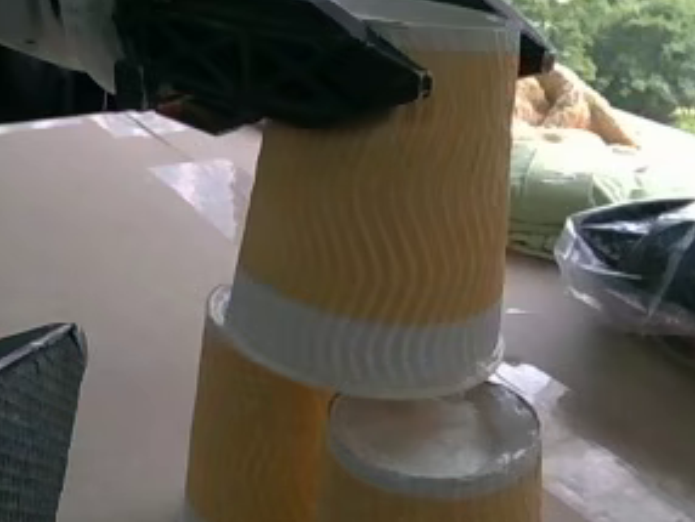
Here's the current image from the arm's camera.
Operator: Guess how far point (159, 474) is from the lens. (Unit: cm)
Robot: 34.7 cm
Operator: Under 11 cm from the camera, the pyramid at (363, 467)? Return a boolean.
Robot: False
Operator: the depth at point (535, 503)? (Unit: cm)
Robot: 22.9 cm
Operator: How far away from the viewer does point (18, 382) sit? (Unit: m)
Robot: 0.084 m
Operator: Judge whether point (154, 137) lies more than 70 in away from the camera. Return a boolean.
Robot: False
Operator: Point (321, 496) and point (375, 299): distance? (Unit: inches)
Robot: 2.1 in
